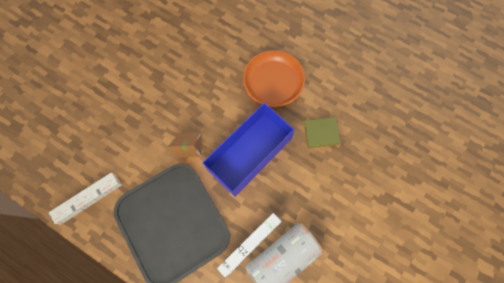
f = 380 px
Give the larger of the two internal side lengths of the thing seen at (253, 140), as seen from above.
About 6.2 inches
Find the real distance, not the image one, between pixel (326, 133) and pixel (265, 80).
About 6.8 inches
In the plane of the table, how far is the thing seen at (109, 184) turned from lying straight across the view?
About 35°
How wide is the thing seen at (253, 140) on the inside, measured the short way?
About 2.9 inches
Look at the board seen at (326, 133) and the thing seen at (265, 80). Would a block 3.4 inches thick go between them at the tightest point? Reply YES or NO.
NO
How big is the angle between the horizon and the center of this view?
About 74°
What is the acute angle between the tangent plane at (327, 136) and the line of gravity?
About 90°
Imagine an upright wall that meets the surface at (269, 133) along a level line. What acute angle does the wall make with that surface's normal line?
About 0°
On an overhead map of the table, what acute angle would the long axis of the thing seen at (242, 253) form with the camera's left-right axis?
About 43°
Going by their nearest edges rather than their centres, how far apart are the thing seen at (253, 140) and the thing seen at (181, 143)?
About 1.1 inches
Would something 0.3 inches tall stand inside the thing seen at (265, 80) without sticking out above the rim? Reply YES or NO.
YES
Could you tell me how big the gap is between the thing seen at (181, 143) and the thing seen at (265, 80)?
About 4.8 inches
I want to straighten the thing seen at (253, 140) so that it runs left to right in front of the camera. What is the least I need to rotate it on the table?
About 46°
